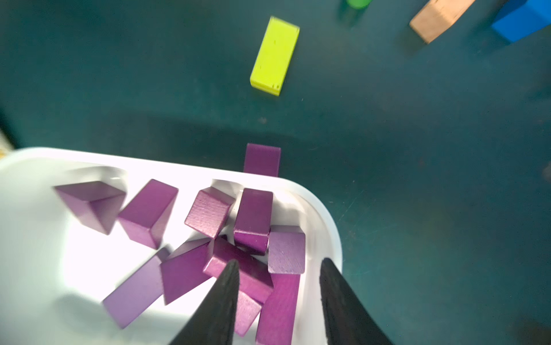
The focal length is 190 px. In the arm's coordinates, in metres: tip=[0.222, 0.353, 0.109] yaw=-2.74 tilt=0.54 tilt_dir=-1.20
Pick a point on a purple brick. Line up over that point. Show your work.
Purple brick: at (144, 216)
Spot straight below the gripper: (274, 237)
Gap right in the image ≈ -0.112 m
Gap up in the image ≈ 0.013 m
Image right, in the arm's axes = (cos(yaw), sin(yaw)) = (cos(-2.74), sin(-2.74)) = (-0.920, -0.391)
Image up, in the arm's axes = (-sin(yaw), cos(yaw)) = (0.391, -0.920)
Move = gap right * image right + gap up * image up = -0.112 * (-0.920, -0.391) + 0.013 * (0.391, -0.920) = (0.108, 0.032) m
Target = tip + move = (0.222, 0.353) + (0.108, 0.032) = (0.330, 0.385) m
Distance to move = sqrt(0.108^2 + 0.032^2) = 0.113 m
Lined up before the move (within 0.02 m)? 0.113 >= 0.02, so no
